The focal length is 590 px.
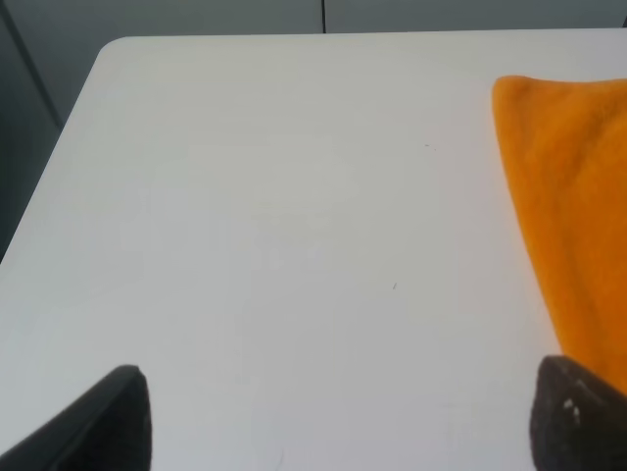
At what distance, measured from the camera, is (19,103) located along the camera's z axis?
3.043ft

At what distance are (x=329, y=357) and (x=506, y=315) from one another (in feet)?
0.421

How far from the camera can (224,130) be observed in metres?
0.550

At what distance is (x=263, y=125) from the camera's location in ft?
1.819

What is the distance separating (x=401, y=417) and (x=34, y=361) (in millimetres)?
244

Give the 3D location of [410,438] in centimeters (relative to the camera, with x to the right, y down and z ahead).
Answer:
(6.0, 12.5, 36.6)

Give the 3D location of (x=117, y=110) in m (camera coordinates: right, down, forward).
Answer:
(-0.185, -0.116, 0.569)

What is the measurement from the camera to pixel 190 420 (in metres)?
0.374

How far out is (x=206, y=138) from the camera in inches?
21.39

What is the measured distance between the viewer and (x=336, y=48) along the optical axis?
24.90 inches

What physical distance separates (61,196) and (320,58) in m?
0.292

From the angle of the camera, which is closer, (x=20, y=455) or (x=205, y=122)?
(x=20, y=455)

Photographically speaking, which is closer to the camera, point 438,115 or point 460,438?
point 460,438

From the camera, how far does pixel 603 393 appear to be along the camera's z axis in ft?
0.304

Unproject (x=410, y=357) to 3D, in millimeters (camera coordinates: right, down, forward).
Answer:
(66, 84, 401)

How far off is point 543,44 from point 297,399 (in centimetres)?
46.6

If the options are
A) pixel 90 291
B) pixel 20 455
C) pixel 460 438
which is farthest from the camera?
pixel 90 291

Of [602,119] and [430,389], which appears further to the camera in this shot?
[602,119]

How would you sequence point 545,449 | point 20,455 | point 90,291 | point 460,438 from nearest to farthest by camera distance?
point 20,455, point 545,449, point 460,438, point 90,291

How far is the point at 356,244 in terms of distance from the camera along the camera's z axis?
1.517 feet

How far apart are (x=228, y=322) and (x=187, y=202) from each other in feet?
0.402

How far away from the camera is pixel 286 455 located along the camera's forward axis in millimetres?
360

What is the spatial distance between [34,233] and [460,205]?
34.1 centimetres
